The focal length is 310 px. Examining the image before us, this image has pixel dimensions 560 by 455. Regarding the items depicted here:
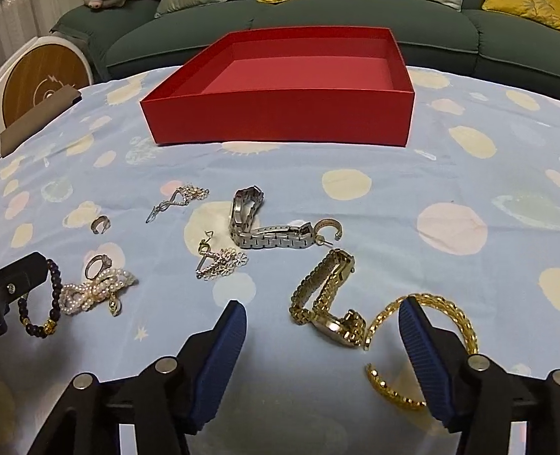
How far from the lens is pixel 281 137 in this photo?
25.2 cm

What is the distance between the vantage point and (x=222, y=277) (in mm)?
175

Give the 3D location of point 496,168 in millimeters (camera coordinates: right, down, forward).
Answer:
(175, -49, 202)

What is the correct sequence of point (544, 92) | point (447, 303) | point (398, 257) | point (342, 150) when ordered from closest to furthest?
1. point (447, 303)
2. point (398, 257)
3. point (342, 150)
4. point (544, 92)

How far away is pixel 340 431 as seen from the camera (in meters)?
0.110

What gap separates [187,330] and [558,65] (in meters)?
1.098

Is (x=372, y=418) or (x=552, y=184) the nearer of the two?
(x=372, y=418)

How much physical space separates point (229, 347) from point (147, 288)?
101 millimetres

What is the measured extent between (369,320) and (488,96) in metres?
0.323

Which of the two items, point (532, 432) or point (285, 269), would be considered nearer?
point (532, 432)

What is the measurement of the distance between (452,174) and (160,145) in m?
0.269

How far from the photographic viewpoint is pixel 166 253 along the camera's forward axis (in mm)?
193

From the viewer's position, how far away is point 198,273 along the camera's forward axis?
0.584 ft

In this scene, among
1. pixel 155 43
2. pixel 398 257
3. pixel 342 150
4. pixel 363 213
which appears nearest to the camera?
pixel 398 257

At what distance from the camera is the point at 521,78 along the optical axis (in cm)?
61.7

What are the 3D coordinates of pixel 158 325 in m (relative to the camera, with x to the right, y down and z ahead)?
(-0.070, 0.055, 0.159)

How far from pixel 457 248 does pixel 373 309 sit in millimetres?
67

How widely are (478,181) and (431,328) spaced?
0.163 m

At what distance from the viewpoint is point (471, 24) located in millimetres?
644

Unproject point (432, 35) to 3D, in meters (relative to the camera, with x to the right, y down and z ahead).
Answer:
(0.417, -0.554, 0.670)

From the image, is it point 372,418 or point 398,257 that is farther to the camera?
point 398,257

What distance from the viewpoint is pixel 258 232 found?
0.183 m

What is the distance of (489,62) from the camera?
641mm
